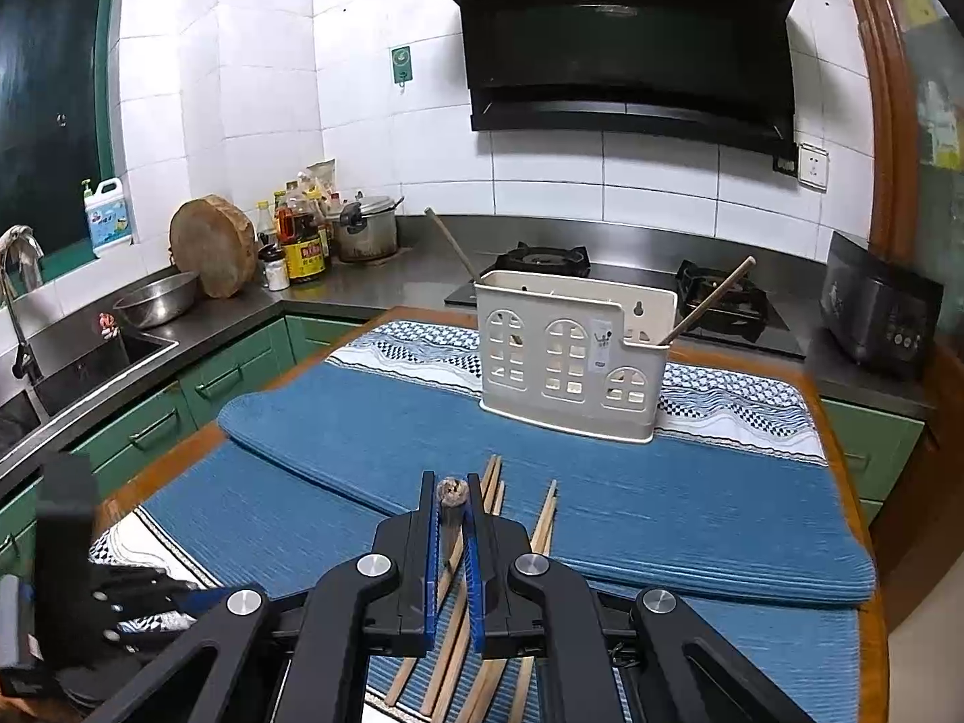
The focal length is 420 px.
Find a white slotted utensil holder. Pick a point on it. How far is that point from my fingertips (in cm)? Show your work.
Where the fingertips would meet: pixel (447, 496), depth ≈ 12.9 cm
White slotted utensil holder: pixel (571, 369), depth ≈ 38.0 cm
Ahead = object depth − fingertip depth = 38.0 − 12.9 = 25.1 cm
Right of the fingertips ≈ 11.9 cm
Down from the fingertips ≈ -4.8 cm
Distance = √(ahead² + right² + down²) = √(25.1² + 11.9² + (-4.8)²) = 28.2 cm
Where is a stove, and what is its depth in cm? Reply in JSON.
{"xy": [542, 261], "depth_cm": 93.3}
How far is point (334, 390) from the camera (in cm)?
51.8
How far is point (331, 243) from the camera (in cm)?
123.3
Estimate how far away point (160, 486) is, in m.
0.38
